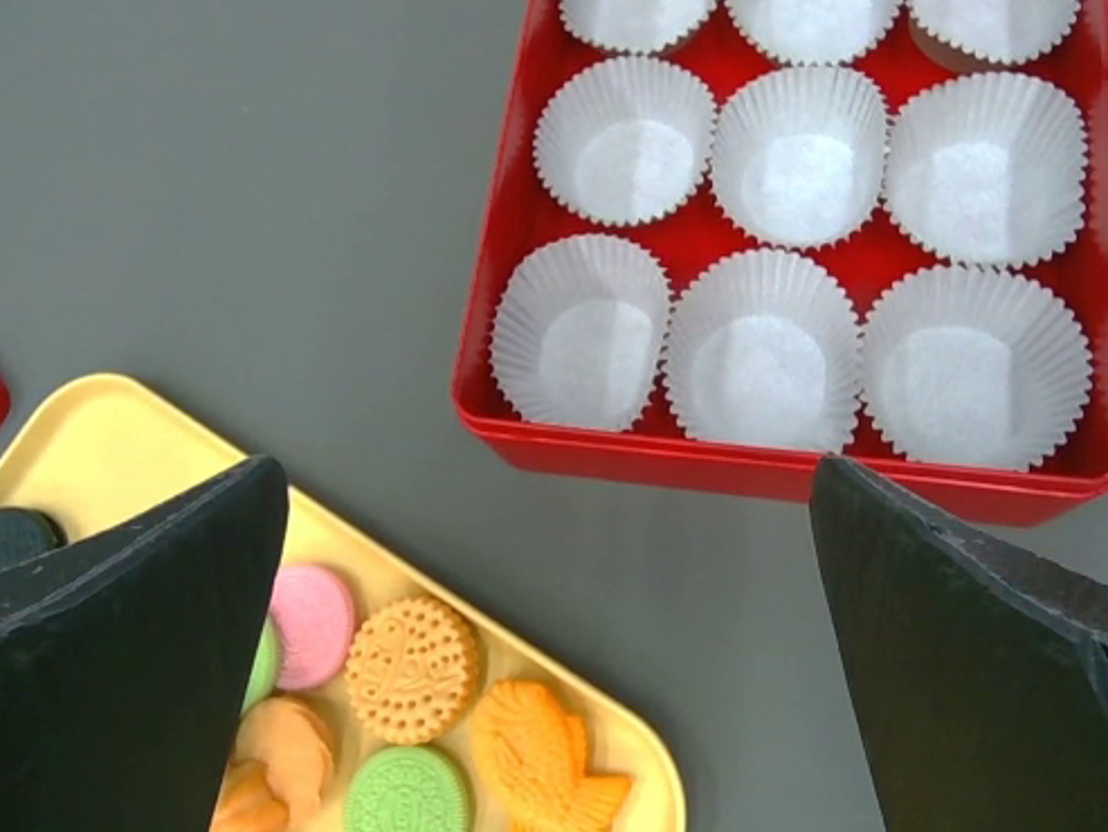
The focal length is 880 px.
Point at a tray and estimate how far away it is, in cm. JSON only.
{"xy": [106, 450], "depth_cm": 36.8}
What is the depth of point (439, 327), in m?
0.359
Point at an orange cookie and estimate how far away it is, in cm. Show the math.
Location: (412, 666)
Edge pixels: (412, 599), (412, 743)
Span in the image = 743 − 599 = 144 px
Actual span ≈ 4.7 cm
Distance = focal length × actual span / span in the image = 880 × 4.7 / 144 = 28.7 cm
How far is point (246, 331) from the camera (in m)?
0.376
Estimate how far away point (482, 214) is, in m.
0.373
